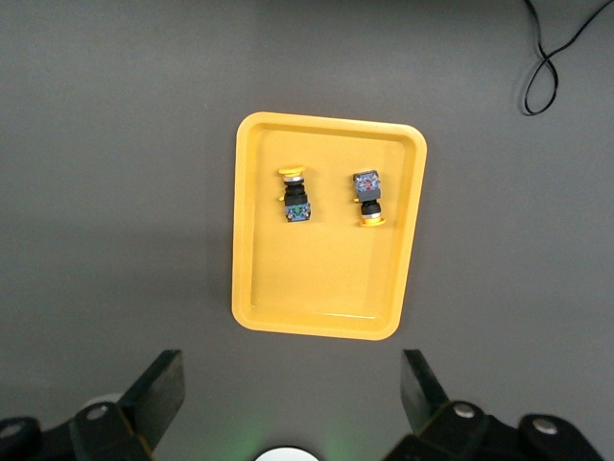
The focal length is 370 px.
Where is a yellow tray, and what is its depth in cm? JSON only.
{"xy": [324, 276], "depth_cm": 59.6}
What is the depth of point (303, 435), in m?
0.680
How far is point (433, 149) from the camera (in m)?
0.539
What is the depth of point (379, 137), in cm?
53.1
